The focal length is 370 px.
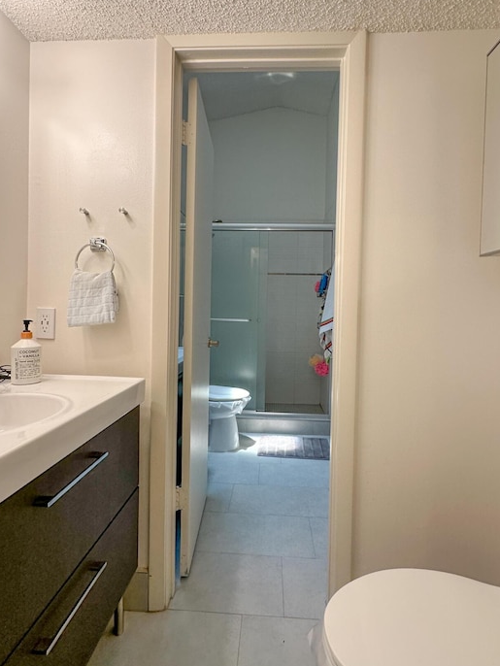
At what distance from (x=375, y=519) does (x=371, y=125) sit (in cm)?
141

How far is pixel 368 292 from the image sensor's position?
1302mm

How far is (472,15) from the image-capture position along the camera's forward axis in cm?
114

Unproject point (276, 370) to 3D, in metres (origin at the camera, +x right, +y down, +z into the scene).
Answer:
(0.27, 0.37, 3.78)

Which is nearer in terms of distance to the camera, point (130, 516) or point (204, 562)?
point (130, 516)

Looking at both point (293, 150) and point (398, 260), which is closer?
point (398, 260)

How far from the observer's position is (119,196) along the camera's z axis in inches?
52.5

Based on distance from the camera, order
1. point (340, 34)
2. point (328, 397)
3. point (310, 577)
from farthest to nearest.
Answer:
point (328, 397) → point (310, 577) → point (340, 34)

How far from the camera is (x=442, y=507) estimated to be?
4.34 feet

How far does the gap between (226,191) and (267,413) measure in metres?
2.17

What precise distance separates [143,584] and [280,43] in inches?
79.3

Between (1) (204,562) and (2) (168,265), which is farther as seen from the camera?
(1) (204,562)

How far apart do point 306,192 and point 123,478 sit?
310 centimetres

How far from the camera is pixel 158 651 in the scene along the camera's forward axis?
4.07 feet

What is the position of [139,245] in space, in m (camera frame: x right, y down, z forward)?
(-0.41, -0.33, 1.33)

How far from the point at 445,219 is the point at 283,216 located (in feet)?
7.97

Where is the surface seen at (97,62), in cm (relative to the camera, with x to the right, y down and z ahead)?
(-56, -99, 130)

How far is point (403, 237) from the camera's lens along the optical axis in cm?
128

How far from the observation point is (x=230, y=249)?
11.4ft

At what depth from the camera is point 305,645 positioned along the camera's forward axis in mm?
1288

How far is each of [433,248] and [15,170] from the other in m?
1.51

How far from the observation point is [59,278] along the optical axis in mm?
1365

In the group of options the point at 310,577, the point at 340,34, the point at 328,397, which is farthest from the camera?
the point at 328,397
